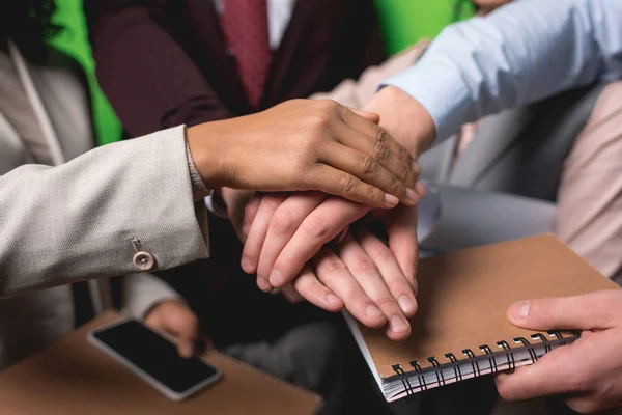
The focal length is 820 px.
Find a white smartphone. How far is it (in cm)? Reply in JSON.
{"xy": [153, 359], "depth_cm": 76.1}
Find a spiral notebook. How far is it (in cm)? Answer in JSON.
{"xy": [477, 315], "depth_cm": 62.8}
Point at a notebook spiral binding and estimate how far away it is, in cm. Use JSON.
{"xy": [476, 363], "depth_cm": 58.8}
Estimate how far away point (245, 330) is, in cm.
100.7
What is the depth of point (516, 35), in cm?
79.7
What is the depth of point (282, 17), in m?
0.99
